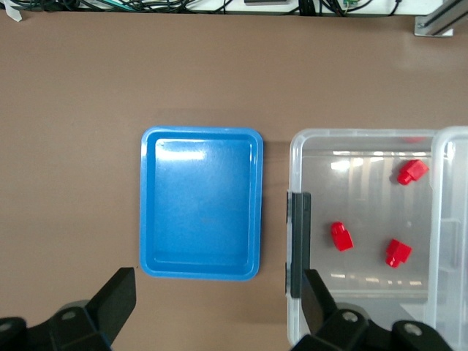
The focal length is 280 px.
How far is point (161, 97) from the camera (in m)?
0.639
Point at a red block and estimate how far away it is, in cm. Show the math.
Pixel: (340, 235)
Edges: (336, 222), (345, 249)
Size in the image = sqrt((345 - 336)^2 + (249 - 222)^2) = 28 px
Real size: about 6.1 cm
Depth = focal length * real size / size in the image = 280 * 6.1 / 28 = 61.0 cm
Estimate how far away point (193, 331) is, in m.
0.660
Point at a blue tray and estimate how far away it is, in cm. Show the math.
Pixel: (200, 208)
Edges: (198, 277), (202, 127)
Size in the image = sqrt((202 - 198)^2 + (277 - 127)^2) = 150 px
Real size: about 33.2 cm
Depth = focal length * real size / size in the image = 280 * 33.2 / 150 = 62.0 cm
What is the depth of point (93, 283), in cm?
66.1
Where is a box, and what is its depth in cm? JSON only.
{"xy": [346, 168], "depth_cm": 62.9}
